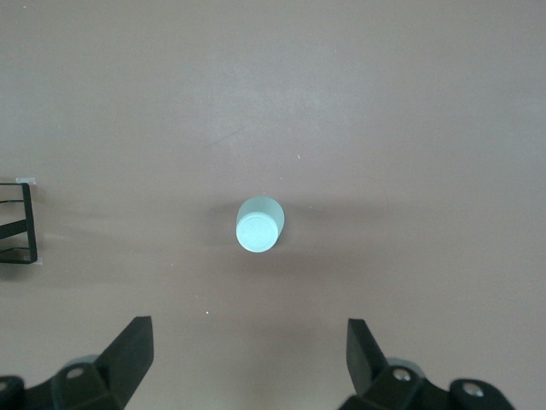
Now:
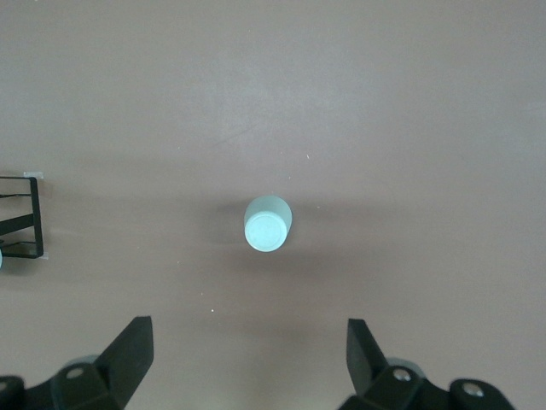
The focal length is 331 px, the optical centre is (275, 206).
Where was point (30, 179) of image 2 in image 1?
[22, 185]
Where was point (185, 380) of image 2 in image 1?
[182, 382]
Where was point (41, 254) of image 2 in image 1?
[35, 259]
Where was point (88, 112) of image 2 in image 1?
[78, 117]
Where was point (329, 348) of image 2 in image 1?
[325, 348]
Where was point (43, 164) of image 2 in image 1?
[35, 169]
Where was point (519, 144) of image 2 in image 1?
[510, 140]
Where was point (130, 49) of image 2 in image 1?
[119, 54]
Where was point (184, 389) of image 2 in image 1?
[181, 391]
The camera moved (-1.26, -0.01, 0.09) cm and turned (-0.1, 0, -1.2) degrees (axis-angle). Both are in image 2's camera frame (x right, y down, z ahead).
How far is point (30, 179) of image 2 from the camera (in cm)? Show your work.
Same point in image 1: (22, 185)
Lens distortion: small
Corrected for the turn = (22, 185) rotated by (0.1, 0, 1.2) degrees = (22, 179)
Shift in x = 22 - 30 = -8 px, too small to triangulate
Estimated depth: about 51.5 cm
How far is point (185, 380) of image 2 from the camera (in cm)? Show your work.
Same point in image 1: (182, 382)
Lens distortion: small
Corrected for the turn = (182, 382) rotated by (0.1, 0, 1.2) degrees = (178, 379)
Shift in x = 178 - 185 = -7 px, too small to triangulate
Estimated depth: about 58.3 cm
